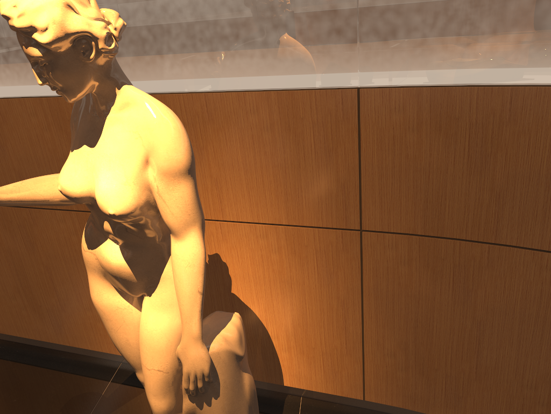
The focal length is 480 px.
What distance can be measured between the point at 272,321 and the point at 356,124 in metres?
0.95

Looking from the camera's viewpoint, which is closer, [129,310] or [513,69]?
[513,69]

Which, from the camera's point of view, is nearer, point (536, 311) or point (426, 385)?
point (536, 311)

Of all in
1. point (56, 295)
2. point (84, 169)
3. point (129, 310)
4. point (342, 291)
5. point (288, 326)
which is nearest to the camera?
point (84, 169)

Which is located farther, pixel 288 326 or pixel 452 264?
pixel 288 326

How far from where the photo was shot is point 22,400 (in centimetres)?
240

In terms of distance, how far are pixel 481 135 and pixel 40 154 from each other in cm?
178

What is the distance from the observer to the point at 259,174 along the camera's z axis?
70.3 inches

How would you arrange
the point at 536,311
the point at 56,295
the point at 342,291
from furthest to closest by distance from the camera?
the point at 56,295 → the point at 342,291 → the point at 536,311

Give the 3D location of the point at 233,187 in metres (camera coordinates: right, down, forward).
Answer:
(-0.16, -0.07, 1.85)

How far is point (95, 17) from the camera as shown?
1.00m

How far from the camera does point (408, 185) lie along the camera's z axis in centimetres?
161

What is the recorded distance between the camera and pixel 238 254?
197 cm

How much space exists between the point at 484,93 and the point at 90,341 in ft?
7.26

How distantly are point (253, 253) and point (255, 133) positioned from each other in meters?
0.50

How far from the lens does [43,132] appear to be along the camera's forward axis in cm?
204

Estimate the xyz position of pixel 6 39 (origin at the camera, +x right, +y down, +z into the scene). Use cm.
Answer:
(-108, -67, 191)

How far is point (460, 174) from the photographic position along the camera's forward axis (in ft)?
5.03

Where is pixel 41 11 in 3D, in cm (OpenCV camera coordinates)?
(-45, -38, 93)

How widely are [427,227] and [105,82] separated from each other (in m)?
1.13

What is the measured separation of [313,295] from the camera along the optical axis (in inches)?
76.2

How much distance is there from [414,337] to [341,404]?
0.58 meters

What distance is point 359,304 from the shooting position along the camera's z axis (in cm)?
188
